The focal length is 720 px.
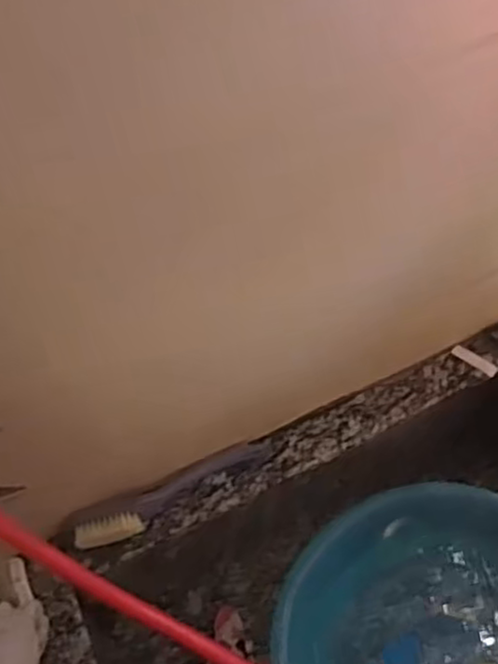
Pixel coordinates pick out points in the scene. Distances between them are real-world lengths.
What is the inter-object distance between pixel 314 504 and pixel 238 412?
221 millimetres

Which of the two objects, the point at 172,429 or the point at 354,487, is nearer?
the point at 172,429

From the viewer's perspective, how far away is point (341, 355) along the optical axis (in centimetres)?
84.5

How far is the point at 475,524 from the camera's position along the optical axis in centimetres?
81.3

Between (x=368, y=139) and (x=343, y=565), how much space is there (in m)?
0.478

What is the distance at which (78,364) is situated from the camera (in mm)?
763

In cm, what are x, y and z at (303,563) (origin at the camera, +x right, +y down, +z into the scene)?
(6.5, 26.2, 79.6)

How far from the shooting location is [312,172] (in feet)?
2.533

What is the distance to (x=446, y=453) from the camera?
951 mm

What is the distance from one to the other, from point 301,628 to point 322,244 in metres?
0.422

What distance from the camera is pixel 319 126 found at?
2.465 feet

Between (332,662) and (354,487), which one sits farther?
(354,487)

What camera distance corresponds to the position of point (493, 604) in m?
0.783

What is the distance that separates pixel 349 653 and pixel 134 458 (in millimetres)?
327

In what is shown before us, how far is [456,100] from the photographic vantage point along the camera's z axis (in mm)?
708

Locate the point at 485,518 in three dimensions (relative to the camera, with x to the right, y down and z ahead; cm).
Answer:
(28.2, 22.2, 80.7)

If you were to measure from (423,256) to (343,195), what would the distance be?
4.48 inches

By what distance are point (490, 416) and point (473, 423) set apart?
25 mm

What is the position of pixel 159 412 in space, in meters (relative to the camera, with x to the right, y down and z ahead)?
(-0.089, 0.089, 0.801)

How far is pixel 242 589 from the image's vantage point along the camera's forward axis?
0.901m
